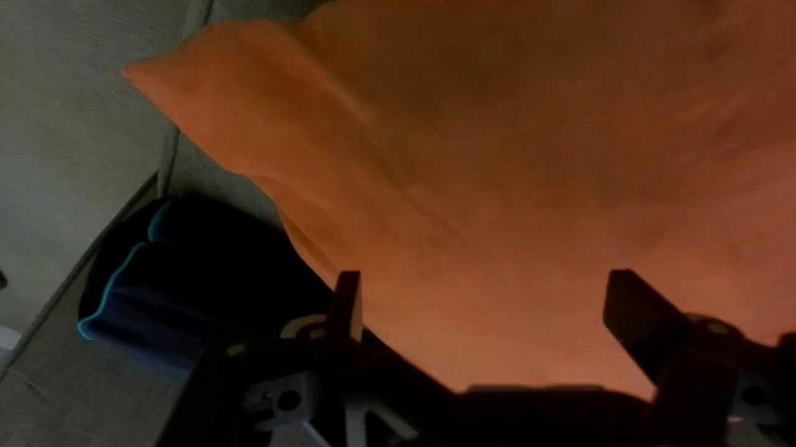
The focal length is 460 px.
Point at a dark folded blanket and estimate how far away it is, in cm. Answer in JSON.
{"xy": [186, 292], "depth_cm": 42.7}
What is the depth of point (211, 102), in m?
0.19
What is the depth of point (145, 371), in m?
0.51
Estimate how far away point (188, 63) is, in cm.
19.3
